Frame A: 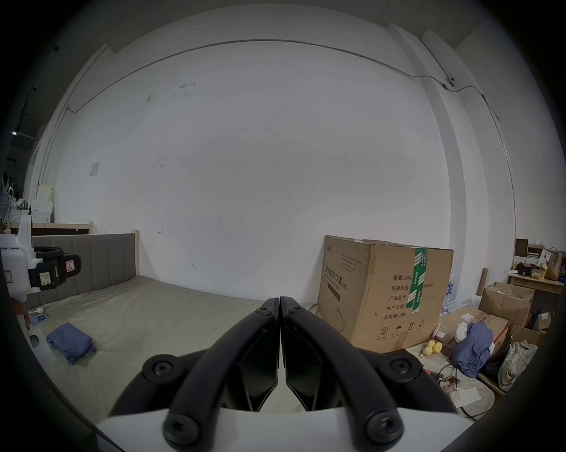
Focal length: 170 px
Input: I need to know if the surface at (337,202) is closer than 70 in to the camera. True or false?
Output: true
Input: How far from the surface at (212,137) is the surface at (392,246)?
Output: About 53.9 in apart.
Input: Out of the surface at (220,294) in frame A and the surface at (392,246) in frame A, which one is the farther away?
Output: The surface at (220,294) in frame A, it's more distant.
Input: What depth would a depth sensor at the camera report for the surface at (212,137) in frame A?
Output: 44.2 in.
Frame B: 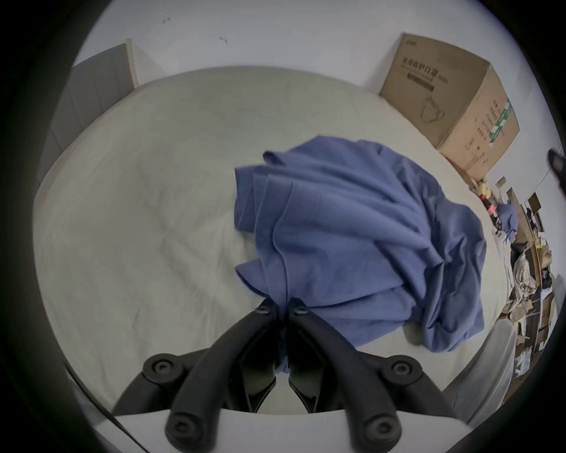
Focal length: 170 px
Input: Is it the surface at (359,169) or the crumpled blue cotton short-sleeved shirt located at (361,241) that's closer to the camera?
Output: The crumpled blue cotton short-sleeved shirt located at (361,241) is closer.
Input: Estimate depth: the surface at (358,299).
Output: Roughly 4.8 in.
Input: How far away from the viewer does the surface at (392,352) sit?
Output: Estimated at 4.4 in.
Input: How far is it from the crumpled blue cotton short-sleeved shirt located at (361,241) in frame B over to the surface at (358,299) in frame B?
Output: Estimated: 2.0 in.
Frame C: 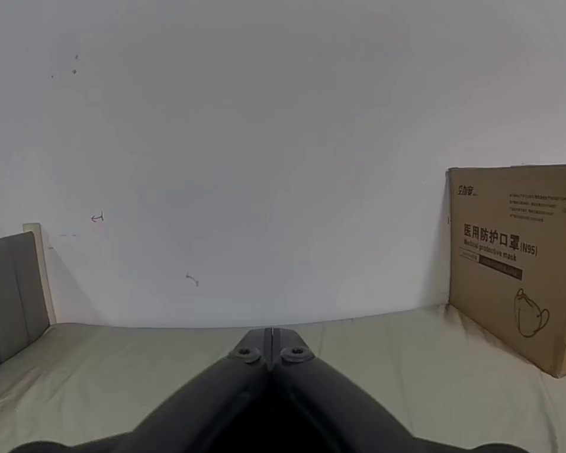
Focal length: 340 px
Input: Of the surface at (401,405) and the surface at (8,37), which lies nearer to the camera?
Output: The surface at (401,405) is in front.
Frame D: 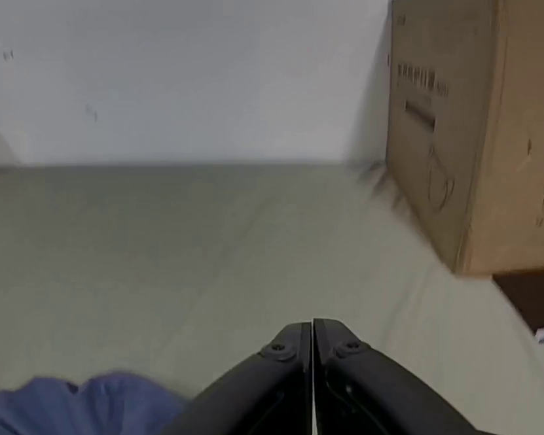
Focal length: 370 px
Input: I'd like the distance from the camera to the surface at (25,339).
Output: Looks like 17.9 in.
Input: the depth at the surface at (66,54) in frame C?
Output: Estimated at 38.7 in.
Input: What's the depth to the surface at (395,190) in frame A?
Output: Estimated at 45.5 in.
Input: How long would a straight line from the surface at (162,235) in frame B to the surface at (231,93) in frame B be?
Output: Around 15.1 in.
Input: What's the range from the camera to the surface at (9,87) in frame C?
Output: That's 38.5 in.
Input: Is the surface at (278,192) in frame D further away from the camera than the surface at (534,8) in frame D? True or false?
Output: true
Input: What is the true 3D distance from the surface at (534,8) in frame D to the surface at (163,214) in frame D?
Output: About 30.9 in apart.
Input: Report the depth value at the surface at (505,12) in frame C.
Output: I'd say 40.7 in.
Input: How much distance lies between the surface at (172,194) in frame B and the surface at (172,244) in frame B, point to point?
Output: It comes to 2.3 in.
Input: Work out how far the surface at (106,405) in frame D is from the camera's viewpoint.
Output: I'd say 14.7 in.
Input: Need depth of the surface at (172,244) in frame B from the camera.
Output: It's roughly 5.1 in from the lens.
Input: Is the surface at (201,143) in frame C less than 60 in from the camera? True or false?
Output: true
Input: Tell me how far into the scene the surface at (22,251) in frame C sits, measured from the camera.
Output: That's 37.0 in.
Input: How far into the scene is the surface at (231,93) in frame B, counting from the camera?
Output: 12.3 in or so.
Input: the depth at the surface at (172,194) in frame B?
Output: Looks like 6.1 in.
